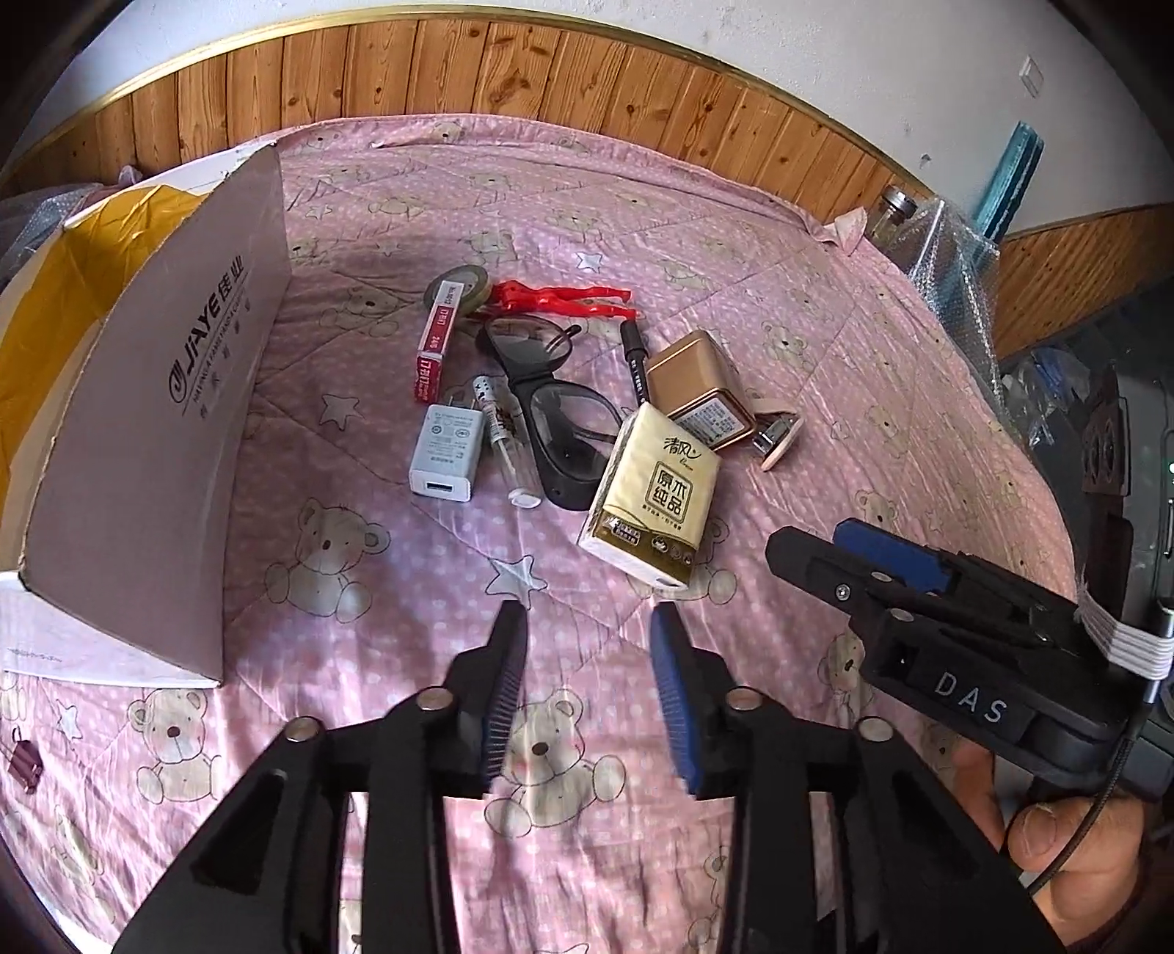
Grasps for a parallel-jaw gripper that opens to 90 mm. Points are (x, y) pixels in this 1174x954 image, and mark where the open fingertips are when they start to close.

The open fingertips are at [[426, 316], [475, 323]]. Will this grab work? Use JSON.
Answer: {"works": true}

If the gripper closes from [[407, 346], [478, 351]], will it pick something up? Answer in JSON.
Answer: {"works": true}

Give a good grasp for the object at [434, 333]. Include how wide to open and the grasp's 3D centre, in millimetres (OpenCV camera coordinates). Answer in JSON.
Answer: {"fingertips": [[413, 347], [470, 354]], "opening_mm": 36, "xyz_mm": [-87, -89, 252]}

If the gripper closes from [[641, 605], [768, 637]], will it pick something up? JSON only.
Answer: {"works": false, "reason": "misses"}

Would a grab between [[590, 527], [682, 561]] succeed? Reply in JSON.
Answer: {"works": false, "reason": "too_narrow"}

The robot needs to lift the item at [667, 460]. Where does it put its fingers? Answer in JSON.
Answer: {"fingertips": [[576, 481], [715, 538]]}

